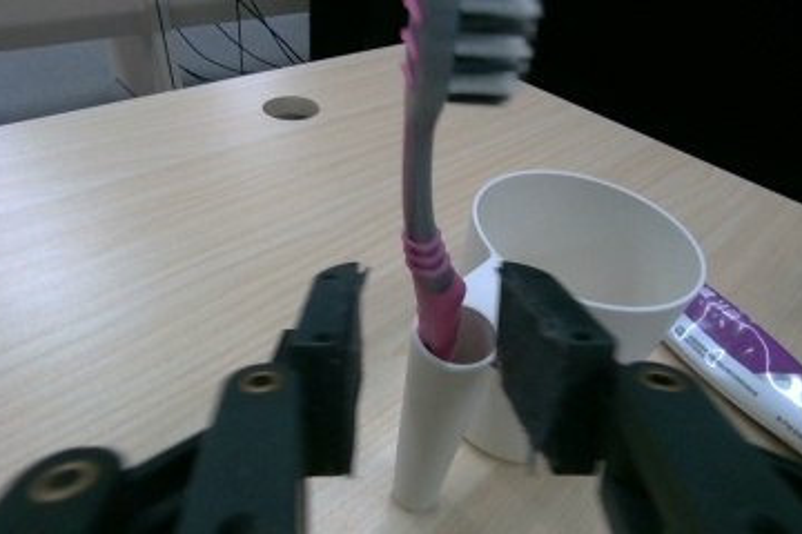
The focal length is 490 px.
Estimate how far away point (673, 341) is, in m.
0.247
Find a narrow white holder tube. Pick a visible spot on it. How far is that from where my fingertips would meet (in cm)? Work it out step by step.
Where the fingertips would meet: at (433, 299), depth: about 11.4 cm
Narrow white holder tube: at (442, 383), depth: about 11.9 cm
Ahead = object depth - fingertip depth = 11.9 - 11.4 = 0.5 cm
Right of the fingertips: about 0.3 cm
Down from the fingertips: about 2.1 cm
Straight-line distance = sqrt(ahead^2 + right^2 + down^2) = sqrt(0.5^2 + 0.3^2 + 2.1^2) = 2.2 cm
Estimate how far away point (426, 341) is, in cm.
11.6
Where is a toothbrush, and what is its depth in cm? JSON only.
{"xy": [455, 65], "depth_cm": 7.3}
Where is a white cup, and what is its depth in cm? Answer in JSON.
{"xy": [558, 221], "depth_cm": 19.5}
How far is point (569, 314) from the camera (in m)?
0.079
